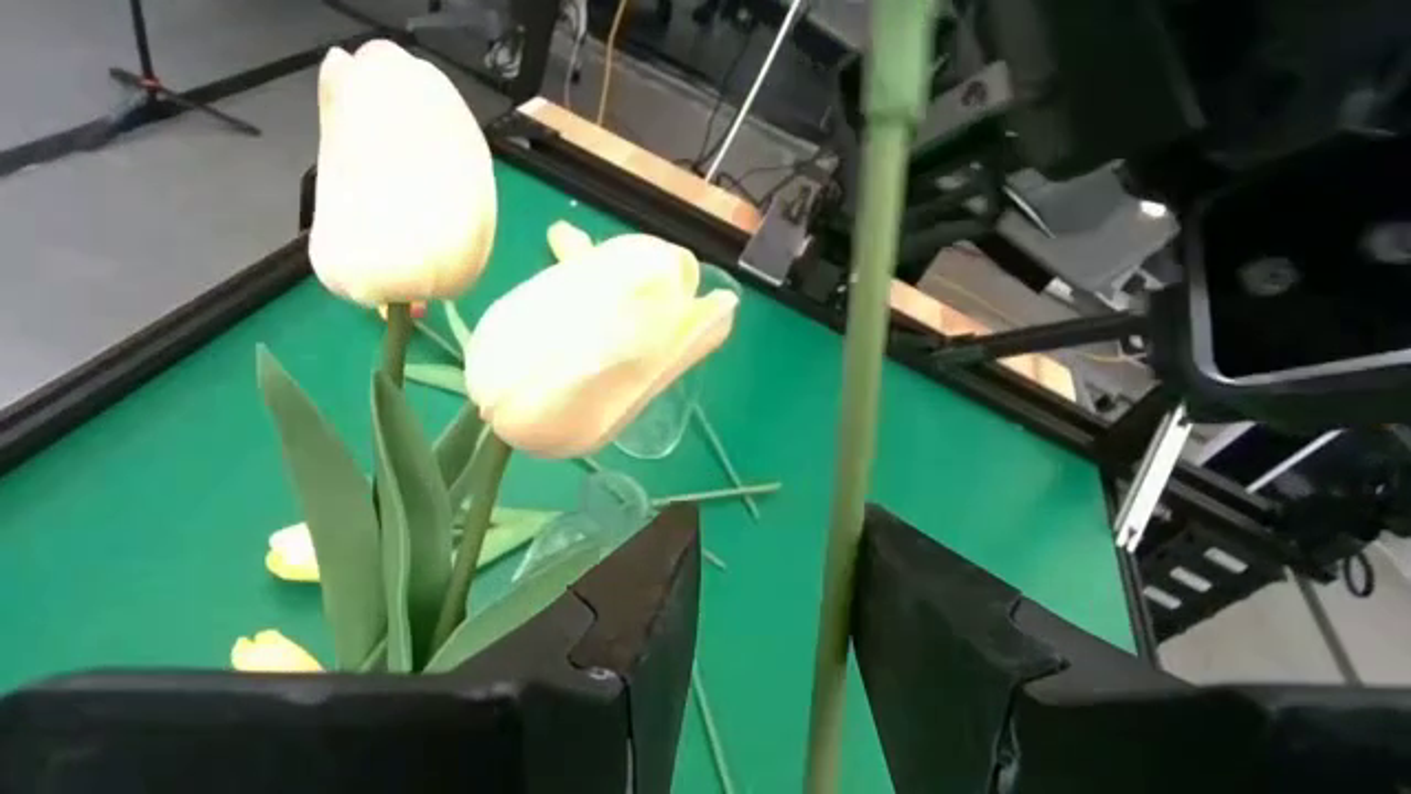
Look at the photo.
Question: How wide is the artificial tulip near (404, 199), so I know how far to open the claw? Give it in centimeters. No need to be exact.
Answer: 3 cm

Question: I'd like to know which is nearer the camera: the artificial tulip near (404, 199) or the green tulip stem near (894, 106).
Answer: the green tulip stem

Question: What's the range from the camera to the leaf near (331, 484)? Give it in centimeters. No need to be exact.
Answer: 14 cm

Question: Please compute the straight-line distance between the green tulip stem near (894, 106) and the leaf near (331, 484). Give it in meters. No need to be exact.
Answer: 0.12 m

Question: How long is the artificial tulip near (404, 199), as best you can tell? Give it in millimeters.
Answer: 44 mm

